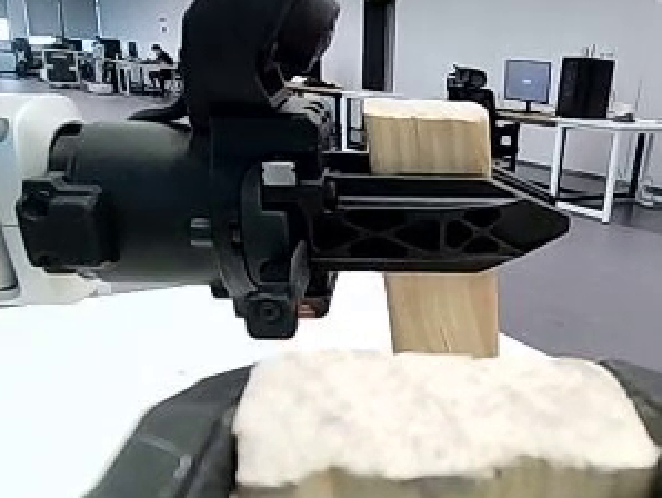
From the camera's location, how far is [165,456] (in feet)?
0.226

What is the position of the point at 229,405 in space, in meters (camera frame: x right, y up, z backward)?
(-0.011, -0.018, -0.077)

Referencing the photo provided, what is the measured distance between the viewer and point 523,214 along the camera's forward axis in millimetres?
195

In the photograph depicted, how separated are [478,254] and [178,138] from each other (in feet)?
0.304

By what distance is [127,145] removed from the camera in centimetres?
21.0

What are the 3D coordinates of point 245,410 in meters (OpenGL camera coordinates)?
(-0.009, -0.018, -0.076)

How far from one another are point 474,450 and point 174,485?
0.029 m

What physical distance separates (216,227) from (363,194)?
0.043m

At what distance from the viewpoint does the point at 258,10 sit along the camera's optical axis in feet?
0.628

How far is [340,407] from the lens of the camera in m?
0.074

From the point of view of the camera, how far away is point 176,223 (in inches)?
8.13

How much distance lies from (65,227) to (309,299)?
67 millimetres

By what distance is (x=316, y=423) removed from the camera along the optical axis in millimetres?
72

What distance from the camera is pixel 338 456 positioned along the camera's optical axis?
0.067 meters

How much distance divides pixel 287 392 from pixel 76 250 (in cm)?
14.1

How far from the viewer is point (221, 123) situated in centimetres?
20.2

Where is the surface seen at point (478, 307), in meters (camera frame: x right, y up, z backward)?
(0.047, -0.019, -0.213)
